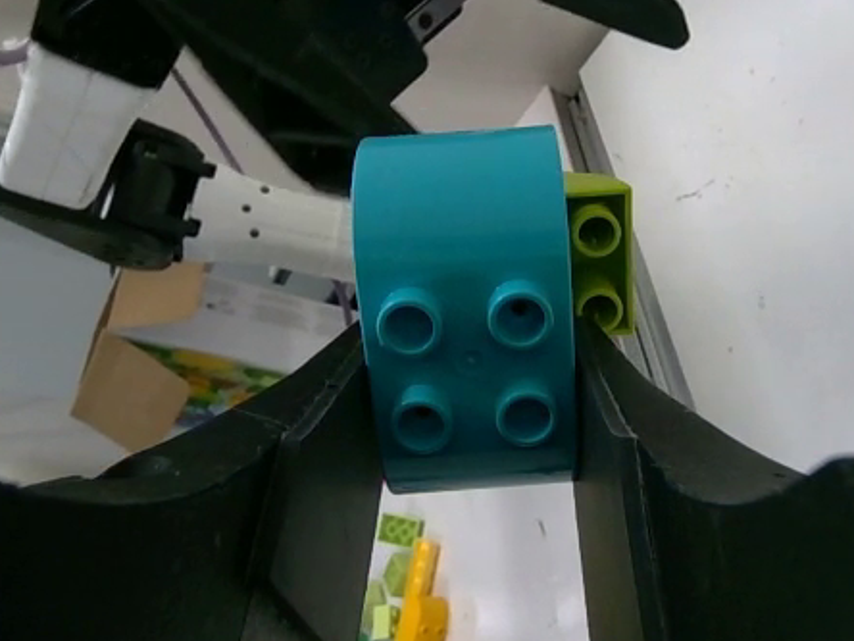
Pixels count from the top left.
(1) width of the teal lego seen at (462, 235), in centimetres? Answer in JSON.
Solution: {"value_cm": 3.1}
(2) What is the real-world size of the teal lego seen at (462, 235) at its longest, in centimetres? Answer in JSON.
Solution: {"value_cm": 5.6}
(3) Give the depth of the teal lego seen at (462, 235) relative to the camera. Report lengths in centimetres. Answer in JSON.
Solution: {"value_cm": 11.0}
